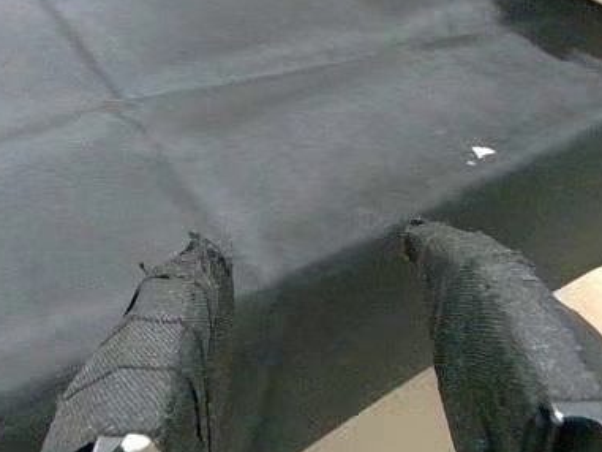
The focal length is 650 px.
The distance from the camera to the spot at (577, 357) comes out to 6.8cm.
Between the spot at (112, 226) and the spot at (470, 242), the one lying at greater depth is the spot at (112, 226).
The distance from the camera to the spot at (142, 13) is 26.7cm.
